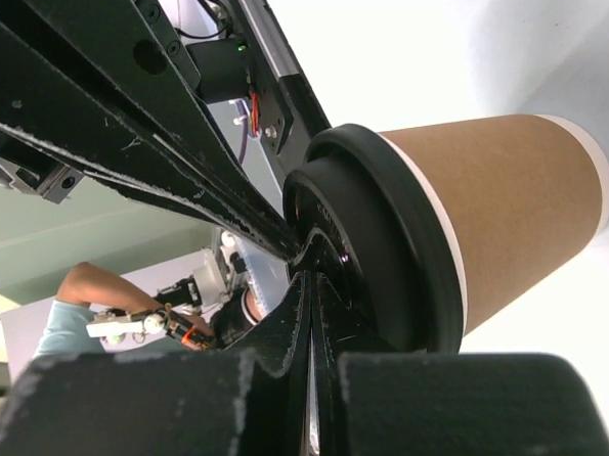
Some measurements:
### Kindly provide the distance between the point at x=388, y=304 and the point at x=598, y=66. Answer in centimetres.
11.7 cm

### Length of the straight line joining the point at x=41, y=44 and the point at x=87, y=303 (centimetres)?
111.9 cm

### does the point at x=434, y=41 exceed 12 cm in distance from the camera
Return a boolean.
true

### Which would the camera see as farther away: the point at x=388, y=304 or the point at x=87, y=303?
the point at x=87, y=303

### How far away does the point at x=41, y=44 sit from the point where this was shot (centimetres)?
9.6 cm

